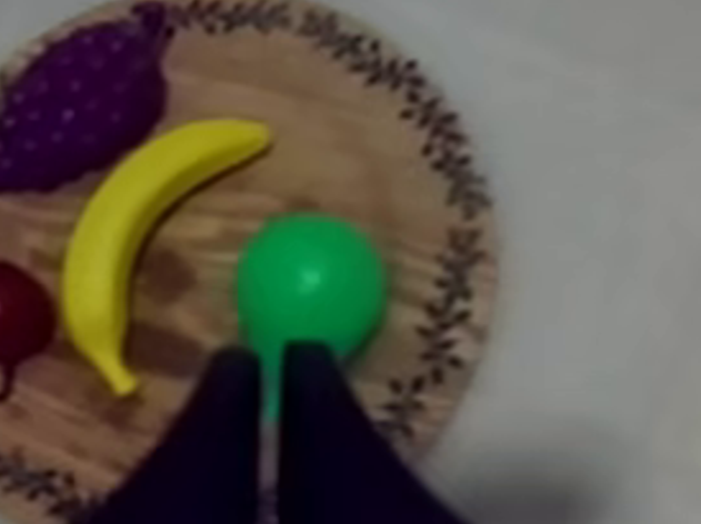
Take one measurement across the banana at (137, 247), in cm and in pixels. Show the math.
Physical size ≈ 12.7 cm
Opposite edges: (81, 351), (207, 120)
Size in pixels = √((207 - 81)² + (351 - 120)²) = 263 px
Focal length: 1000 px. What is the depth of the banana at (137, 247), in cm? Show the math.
Depth = focal length × physical size / size in pixels = 1000 × 12.7 / 263 = 48.3 cm
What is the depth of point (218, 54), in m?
0.529
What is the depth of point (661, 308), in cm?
45.4
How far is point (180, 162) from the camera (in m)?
0.473
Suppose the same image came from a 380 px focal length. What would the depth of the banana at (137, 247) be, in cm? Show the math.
Depth = focal length × physical size / size in pixels = 380 × 12.7 / 263 = 18.3 cm
